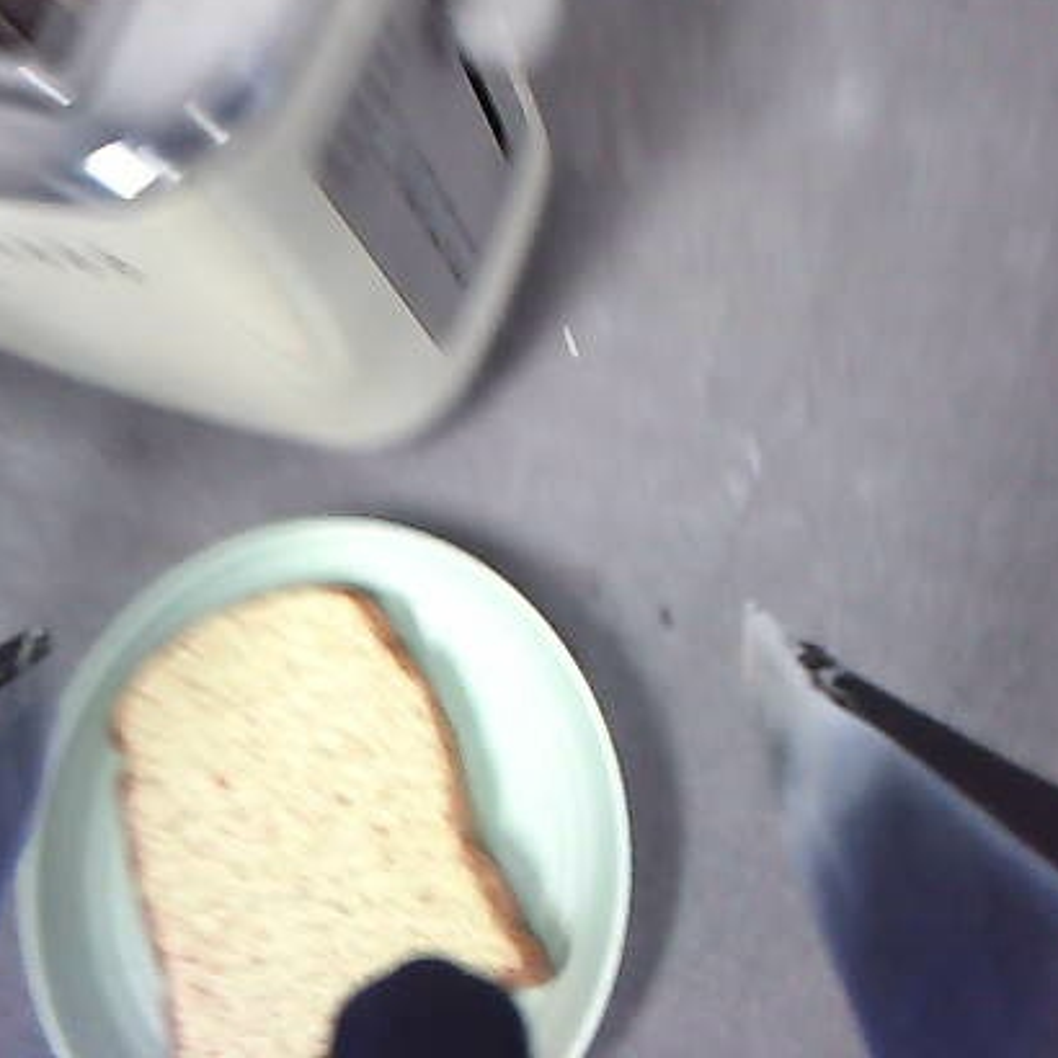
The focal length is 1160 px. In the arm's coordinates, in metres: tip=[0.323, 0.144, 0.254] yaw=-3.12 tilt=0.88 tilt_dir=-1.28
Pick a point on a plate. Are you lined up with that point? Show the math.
Plate: pixel (561, 723)
Spot straight below the gripper: (659, 885)
Gap right in the image ≈ -0.023 m
Gap up in the image ≈ 0.046 m
Image right, in the arm's axes = (cos(yaw), sin(yaw)) = (cos(-3.12), sin(-3.12)) = (-1.000, -0.022)
Image up, in the arm's axes = (-sin(yaw), cos(yaw)) = (0.022, -1.000)
Move = gap right × image right + gap up × image up = -0.023 × (-1.000, -0.022) + 0.046 × (0.022, -1.000) = (0.024, -0.045) m
Target = tip + move = (0.323, 0.144) + (0.024, -0.045) = (0.347, 0.099) m
Length of the move = √(0.024² + (-0.045)²) = 0.051 m
Lined up (within 0.02 m)? 0.051 ≥ 0.02, so no
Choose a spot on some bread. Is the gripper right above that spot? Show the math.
Bread: pixel (290, 829)
Spot straight below the gripper: (659, 885)
Gap right in the image ≈ -0.110 m
Gap up in the image ≈ 0.017 m
Image right, in the arm's axes = (cos(yaw), sin(yaw)) = (cos(-3.12), sin(-3.12)) = (-1.000, -0.022)
Image up, in the arm's axes = (-sin(yaw), cos(yaw)) = (0.022, -1.000)
Move = gap right × image right + gap up × image up = -0.110 × (-1.000, -0.022) + 0.017 × (0.022, -1.000) = (0.110, -0.015) m
Target = tip + move = (0.323, 0.144) + (0.110, -0.015) = (0.433, 0.129) m
Length of the move = √(0.110² + (-0.015)²) = 0.111 m
Lined up (within 0.02 m)? 0.111 ≥ 0.02, so no
